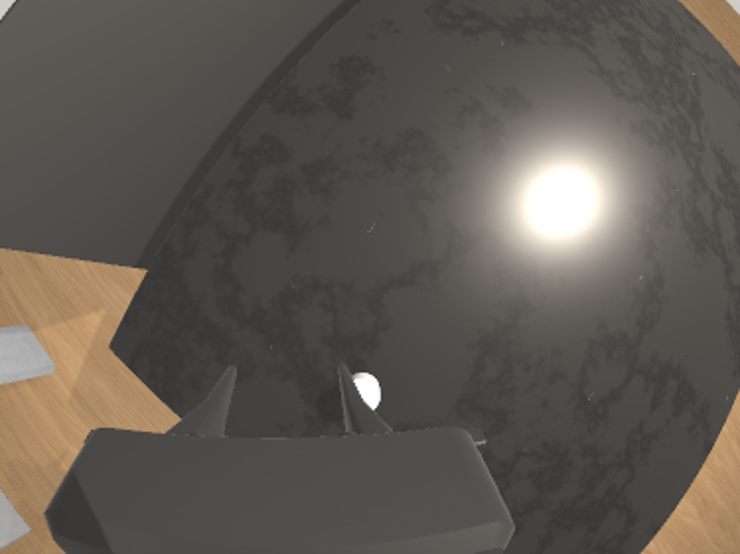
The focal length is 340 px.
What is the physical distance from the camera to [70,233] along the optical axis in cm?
41.2

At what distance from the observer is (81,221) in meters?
0.43

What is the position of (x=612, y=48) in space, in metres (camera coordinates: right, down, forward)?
(0.372, -0.339, 0.346)

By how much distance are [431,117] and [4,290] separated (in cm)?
208.4

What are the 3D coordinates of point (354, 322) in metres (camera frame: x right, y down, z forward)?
(-0.015, 0.042, 0.319)

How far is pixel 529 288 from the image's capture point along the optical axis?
321 millimetres

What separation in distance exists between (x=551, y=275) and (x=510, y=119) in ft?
0.56

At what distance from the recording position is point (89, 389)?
3.325 feet

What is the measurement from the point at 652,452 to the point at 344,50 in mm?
625

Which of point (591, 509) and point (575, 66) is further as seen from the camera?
point (575, 66)

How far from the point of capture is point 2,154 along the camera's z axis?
0.23 metres

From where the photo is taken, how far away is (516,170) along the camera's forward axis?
0.33 metres

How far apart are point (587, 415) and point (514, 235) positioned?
0.698 ft

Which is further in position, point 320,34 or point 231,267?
point 320,34

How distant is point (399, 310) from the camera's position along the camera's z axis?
32.0 centimetres

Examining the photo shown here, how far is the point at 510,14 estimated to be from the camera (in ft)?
1.15
